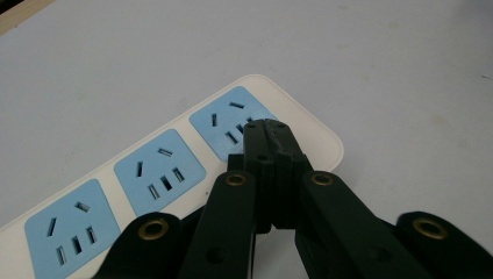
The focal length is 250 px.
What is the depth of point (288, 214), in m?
0.080
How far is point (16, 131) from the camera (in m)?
0.174
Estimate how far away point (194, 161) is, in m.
0.116
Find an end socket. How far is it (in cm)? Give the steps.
Pixel: (229, 116)
Opposite edges: (207, 143), (254, 96)
Size in the image = sqrt((254 - 207)^2 + (143 - 96)^2) = 66 px
Actual size ≈ 3.5 cm
Depth = focal length * actual size / size in the image = 250 * 3.5 / 66 = 13.3 cm
